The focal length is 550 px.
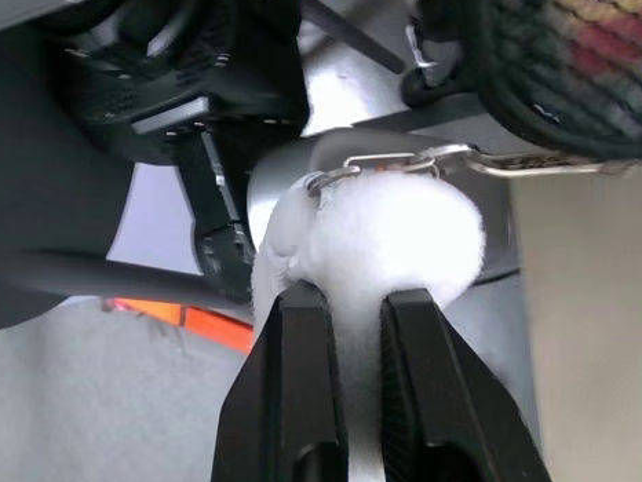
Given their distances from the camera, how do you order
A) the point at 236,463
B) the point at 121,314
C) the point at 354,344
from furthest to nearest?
1. the point at 121,314
2. the point at 354,344
3. the point at 236,463

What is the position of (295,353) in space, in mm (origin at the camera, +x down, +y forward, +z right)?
(15, 72, -3)

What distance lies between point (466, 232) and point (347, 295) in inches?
1.01

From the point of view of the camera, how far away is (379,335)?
0.282 feet

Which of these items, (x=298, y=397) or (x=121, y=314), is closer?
(x=298, y=397)

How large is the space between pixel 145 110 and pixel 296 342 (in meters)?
0.20

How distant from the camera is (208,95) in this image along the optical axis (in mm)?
235

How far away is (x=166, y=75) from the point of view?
0.755 ft

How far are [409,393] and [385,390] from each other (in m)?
0.01

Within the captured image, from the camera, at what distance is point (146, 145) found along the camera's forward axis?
269 millimetres

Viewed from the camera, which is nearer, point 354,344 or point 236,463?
point 236,463

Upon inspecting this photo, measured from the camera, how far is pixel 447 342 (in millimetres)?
76

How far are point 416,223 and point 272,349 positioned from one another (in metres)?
0.03

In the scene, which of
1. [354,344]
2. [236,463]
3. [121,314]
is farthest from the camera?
[121,314]

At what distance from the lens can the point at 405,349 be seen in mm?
74

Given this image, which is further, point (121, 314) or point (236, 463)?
point (121, 314)

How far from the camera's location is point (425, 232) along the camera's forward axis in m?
0.09

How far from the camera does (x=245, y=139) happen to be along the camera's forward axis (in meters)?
0.28

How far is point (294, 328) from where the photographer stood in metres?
0.07

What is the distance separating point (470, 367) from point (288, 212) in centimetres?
4.1

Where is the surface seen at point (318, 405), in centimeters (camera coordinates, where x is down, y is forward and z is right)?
(2.0, 6.5, 0.0)

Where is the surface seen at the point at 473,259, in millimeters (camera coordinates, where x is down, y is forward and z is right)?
(3, 99, 27)

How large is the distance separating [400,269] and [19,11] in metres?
0.14
